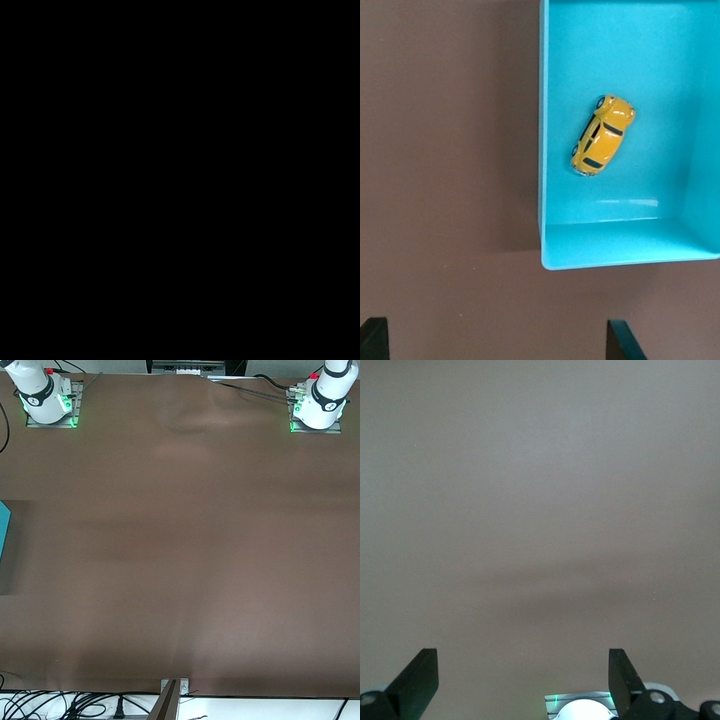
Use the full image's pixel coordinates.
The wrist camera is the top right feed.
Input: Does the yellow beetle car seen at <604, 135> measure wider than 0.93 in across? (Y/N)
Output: Y
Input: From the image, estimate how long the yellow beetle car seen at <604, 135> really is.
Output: The span of the yellow beetle car seen at <604, 135> along its longest direction is 4.2 in.
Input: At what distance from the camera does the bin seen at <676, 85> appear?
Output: Seen from the camera, the bin seen at <676, 85> lies at a depth of 19.1 in.
